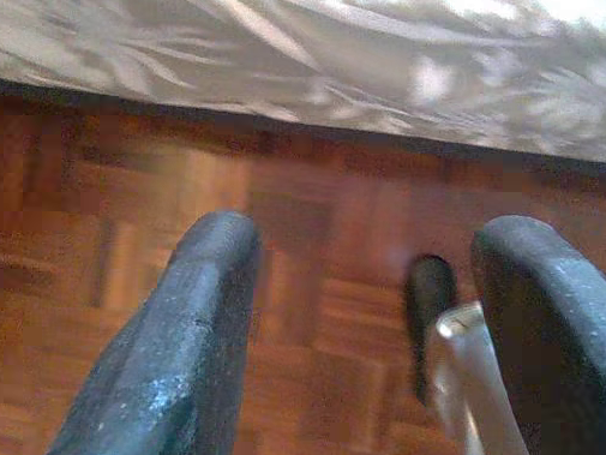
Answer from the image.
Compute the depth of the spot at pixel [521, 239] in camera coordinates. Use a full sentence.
The estimated depth of the spot at pixel [521, 239] from the camera is 8.6 centimeters.
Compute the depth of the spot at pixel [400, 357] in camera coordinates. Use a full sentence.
The estimated depth of the spot at pixel [400, 357] from the camera is 65.9 centimeters.
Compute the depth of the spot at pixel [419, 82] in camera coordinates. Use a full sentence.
The estimated depth of the spot at pixel [419, 82] from the camera is 33.5 centimeters.
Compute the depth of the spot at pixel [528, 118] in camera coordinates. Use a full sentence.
The estimated depth of the spot at pixel [528, 118] from the camera is 36.6 centimeters.
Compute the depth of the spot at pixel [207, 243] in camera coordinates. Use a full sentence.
The estimated depth of the spot at pixel [207, 243] from the camera is 8.4 centimeters.
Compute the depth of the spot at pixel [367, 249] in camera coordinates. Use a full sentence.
The estimated depth of the spot at pixel [367, 249] from the camera is 65.9 centimeters.
